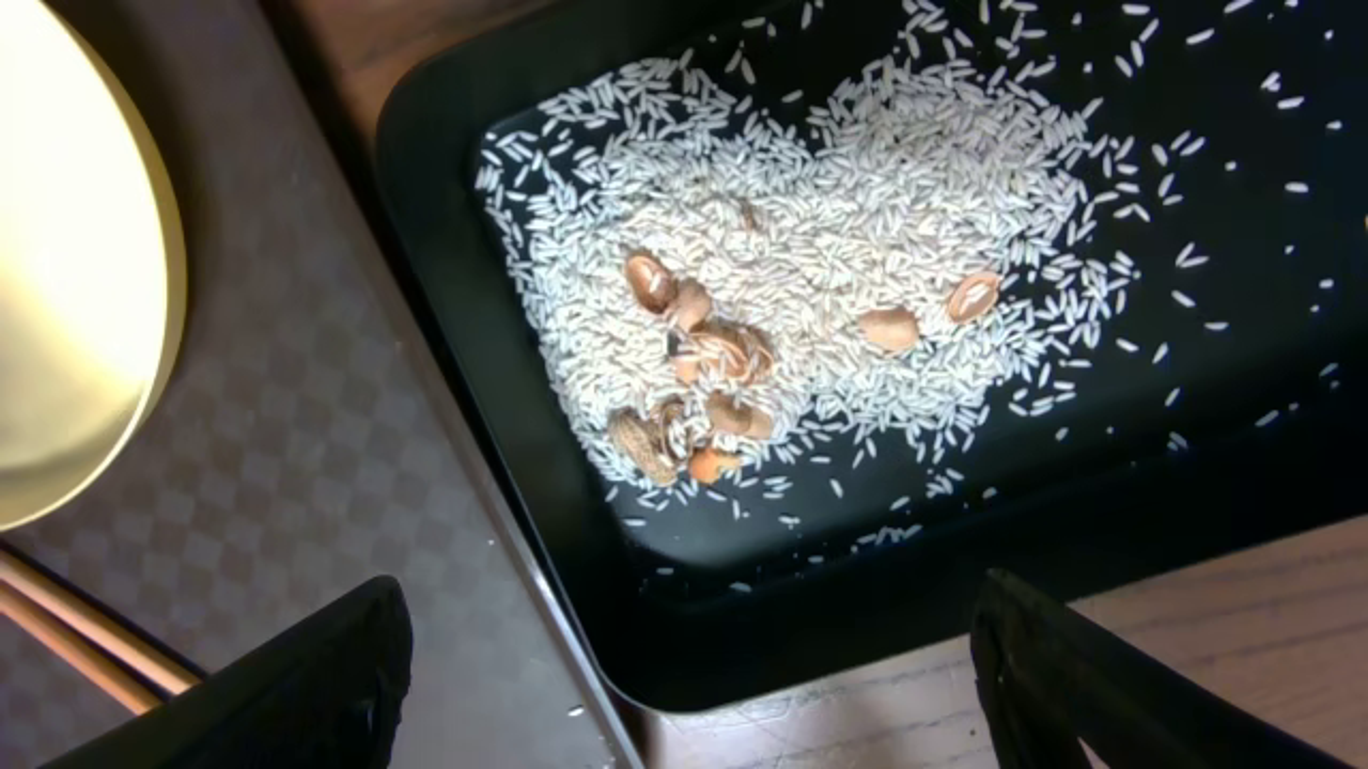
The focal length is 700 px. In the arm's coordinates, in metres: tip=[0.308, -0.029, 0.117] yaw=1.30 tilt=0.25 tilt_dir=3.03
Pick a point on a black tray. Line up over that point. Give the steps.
Black tray: pixel (1118, 509)
Spot straight below the gripper: (695, 424)
Offset right in the picture ≈ 0.129 m
Offset up in the picture ≈ -0.022 m
Picture right, in the arm's axes = (cos(yaw), sin(yaw)) = (cos(1.30), sin(1.30)) = (0.267, 0.964)
Picture up, in the arm's axes = (-sin(yaw), cos(yaw)) = (-0.964, 0.267)
Move = offset right × picture right + offset up × picture up = 0.129 × (0.267, 0.964) + (-0.022) × (-0.964, 0.267) = (0.056, 0.118) m
Target = tip + move = (0.308, -0.029) + (0.056, 0.118) = (0.364, 0.089) m
Distance to move = √(0.056² + 0.118²) = 0.131 m
Lined up to begin with (within 0.02 m)? 0.131 ≥ 0.02, so no
